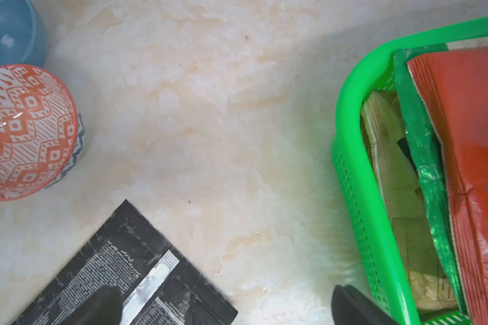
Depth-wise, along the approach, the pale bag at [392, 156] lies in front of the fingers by 0.118 m.
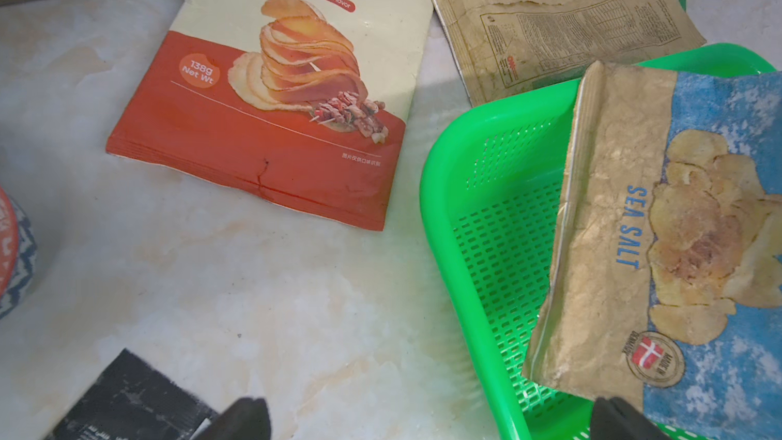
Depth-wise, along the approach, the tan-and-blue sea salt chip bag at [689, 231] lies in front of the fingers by 0.126 m.
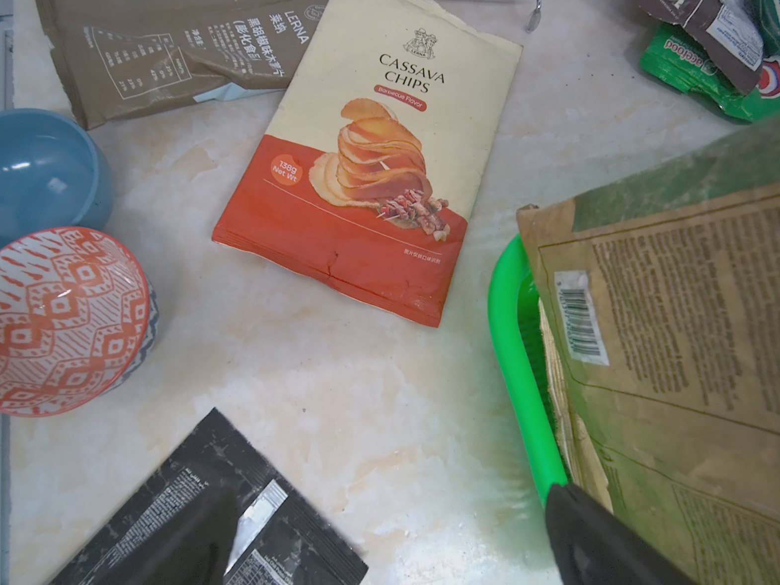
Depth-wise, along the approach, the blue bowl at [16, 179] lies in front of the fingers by 0.215 m.
